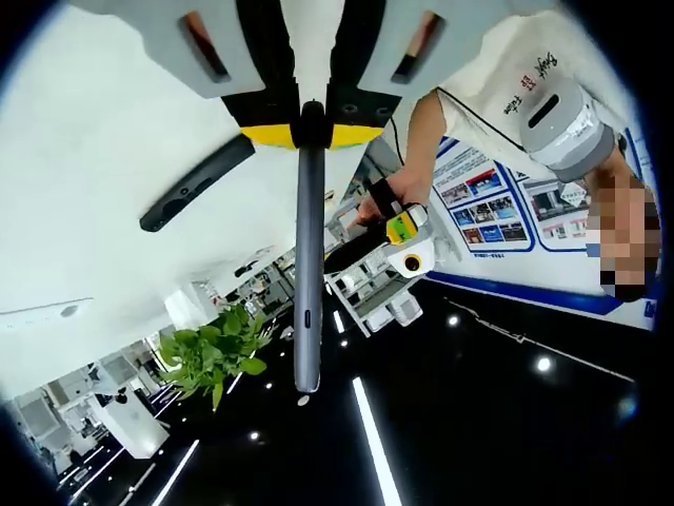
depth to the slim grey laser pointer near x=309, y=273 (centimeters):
9.9
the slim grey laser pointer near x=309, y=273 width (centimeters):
1.2
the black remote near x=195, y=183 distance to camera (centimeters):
19.5
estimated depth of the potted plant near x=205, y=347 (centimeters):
44.3
